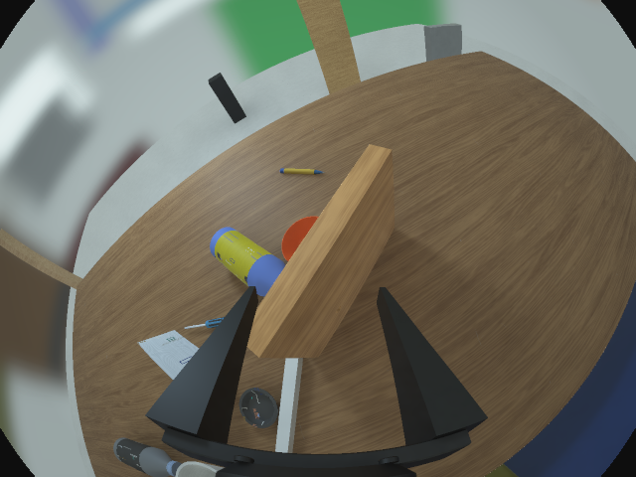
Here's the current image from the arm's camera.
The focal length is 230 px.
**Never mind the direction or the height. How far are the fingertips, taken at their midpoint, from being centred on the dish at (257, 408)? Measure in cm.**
17.0 centimeters

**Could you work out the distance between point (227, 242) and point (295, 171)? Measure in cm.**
18.9 centimeters

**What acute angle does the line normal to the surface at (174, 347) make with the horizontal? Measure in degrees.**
30°

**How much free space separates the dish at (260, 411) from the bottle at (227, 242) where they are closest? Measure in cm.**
11.8 centimeters

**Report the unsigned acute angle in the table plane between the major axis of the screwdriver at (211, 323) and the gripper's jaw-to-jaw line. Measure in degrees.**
11°

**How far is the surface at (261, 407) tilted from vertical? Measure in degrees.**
90°

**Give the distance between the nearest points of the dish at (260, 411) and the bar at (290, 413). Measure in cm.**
0.4 centimeters

